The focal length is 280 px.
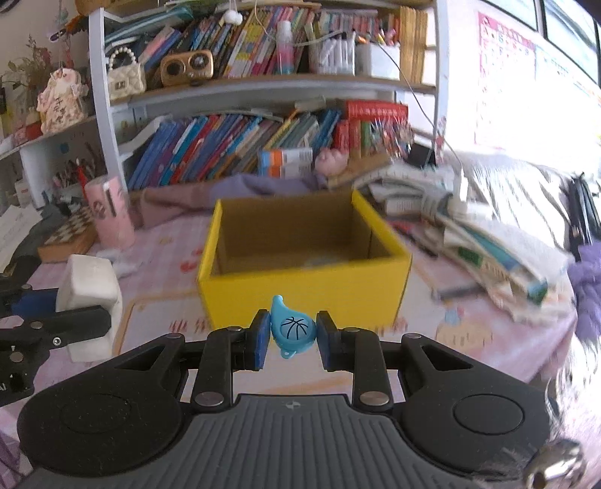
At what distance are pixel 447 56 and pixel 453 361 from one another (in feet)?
2.91

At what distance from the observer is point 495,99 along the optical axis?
93.6 centimetres

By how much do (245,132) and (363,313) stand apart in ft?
2.02

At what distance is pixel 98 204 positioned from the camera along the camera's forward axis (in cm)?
48.1

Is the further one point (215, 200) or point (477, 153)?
point (477, 153)

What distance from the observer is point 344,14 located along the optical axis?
0.59m

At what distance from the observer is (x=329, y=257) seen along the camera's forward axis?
513 millimetres

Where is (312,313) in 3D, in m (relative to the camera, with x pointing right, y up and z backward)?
(0.026, -0.075, -0.326)

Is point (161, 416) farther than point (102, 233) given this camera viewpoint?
No

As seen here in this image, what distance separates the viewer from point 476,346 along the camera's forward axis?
12.55 inches

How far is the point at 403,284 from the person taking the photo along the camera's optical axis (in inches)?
12.74

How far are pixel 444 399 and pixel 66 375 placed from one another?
451 millimetres

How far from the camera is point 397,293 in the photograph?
0.33m

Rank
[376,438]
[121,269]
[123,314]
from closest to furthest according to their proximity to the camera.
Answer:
[376,438], [123,314], [121,269]

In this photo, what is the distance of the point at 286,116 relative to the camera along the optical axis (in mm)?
748

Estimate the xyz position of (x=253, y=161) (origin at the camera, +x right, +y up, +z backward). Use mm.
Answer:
(-108, 257, -787)

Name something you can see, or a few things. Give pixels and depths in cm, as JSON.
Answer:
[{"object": "basketball drawing", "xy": [292, 328], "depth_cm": 12.2}, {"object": "pink cylinder", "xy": [109, 214], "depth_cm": 49.9}, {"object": "purple cloth", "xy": [244, 188], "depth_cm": 69.2}, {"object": "chessboard", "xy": [70, 235], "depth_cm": 53.0}, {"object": "full bookshelf", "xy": [263, 143], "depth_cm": 76.4}, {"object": "open yellow cardboard box", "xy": [301, 297], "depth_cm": 30.9}]

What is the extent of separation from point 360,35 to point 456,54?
2.180ft
